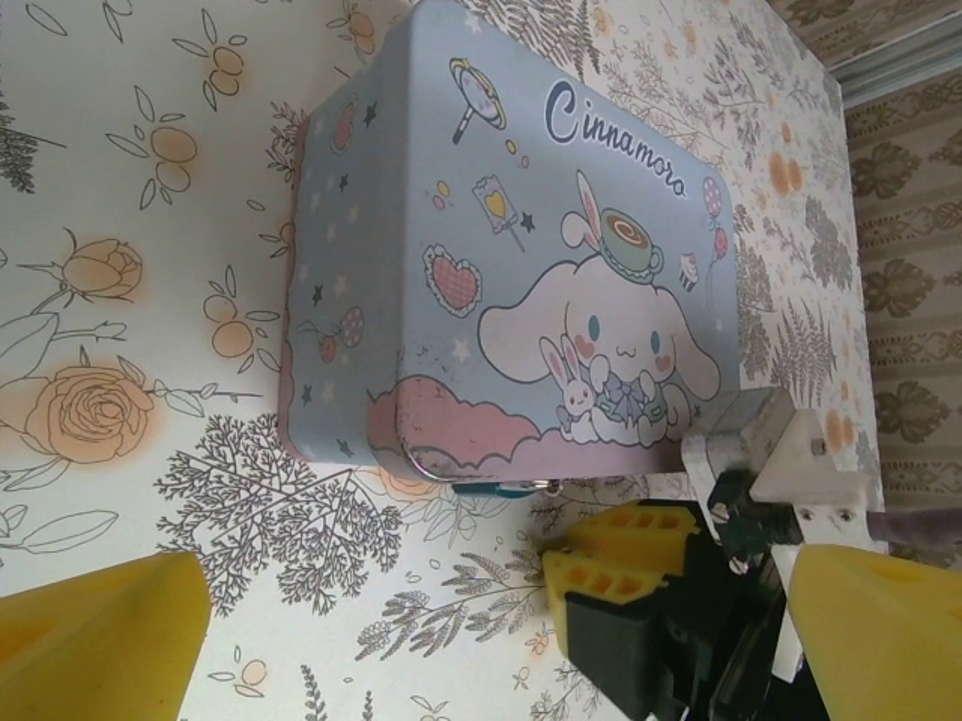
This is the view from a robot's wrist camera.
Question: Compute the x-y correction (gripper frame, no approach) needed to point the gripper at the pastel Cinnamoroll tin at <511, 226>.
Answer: 0.005 meters right; 0.034 meters up

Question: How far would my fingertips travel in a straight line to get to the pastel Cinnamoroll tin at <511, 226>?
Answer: 0.101 meters

